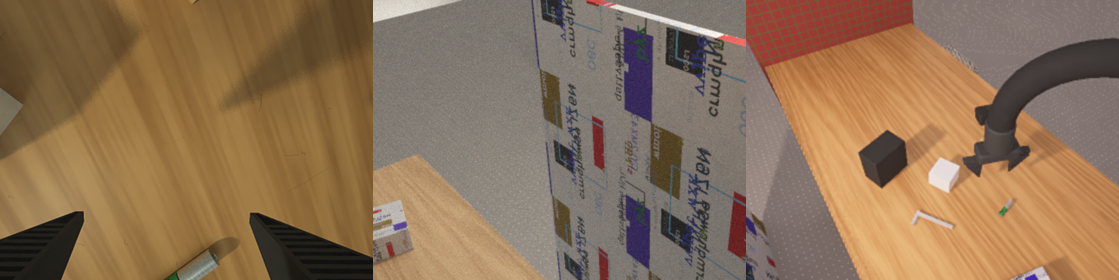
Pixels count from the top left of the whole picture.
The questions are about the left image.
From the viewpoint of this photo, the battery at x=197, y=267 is 0.168 metres away.
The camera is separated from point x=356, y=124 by 0.170 metres.
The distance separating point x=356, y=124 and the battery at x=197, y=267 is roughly 0.114 metres.
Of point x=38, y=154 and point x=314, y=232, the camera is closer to point x=38, y=154.
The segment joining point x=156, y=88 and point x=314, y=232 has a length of 0.122 metres.
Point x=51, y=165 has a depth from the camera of 0.153 metres.
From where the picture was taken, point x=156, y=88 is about 0.150 metres away.
